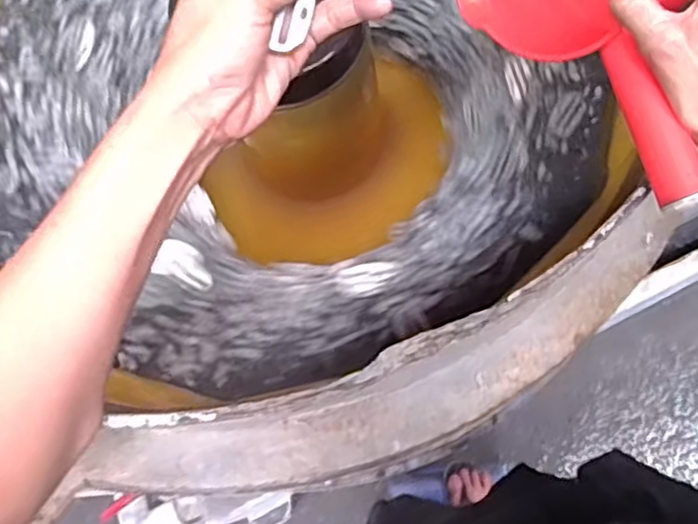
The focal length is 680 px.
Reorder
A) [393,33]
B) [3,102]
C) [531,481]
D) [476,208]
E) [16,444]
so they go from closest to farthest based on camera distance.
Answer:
[16,444], [531,481], [476,208], [3,102], [393,33]

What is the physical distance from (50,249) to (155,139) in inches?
2.49

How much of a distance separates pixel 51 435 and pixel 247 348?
30.6cm

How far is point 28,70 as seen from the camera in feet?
2.402

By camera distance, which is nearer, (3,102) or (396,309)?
(396,309)

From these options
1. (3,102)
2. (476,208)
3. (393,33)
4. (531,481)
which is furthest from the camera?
(393,33)

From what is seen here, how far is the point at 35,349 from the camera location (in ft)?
1.010

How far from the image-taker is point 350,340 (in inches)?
23.85

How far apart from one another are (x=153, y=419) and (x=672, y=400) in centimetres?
146.6

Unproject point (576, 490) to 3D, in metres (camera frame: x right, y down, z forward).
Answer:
(0.165, 0.161, 0.491)

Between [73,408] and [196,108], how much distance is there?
0.455 ft

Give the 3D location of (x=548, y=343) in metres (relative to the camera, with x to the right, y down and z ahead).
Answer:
(0.135, 0.053, 0.451)

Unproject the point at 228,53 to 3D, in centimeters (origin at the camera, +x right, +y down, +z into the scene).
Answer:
(-5.3, -9.5, 31.0)

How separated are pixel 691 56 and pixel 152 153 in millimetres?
262

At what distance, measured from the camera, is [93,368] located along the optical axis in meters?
0.327

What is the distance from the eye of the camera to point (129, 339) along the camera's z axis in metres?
0.617

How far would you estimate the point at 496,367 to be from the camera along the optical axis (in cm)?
44.9

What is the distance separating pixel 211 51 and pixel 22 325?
5.41 inches

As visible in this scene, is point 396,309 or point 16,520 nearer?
point 16,520

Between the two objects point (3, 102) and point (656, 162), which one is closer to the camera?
point (656, 162)

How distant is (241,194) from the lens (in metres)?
0.842

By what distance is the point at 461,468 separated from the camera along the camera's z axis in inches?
52.09

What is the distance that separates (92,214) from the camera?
32.3 cm
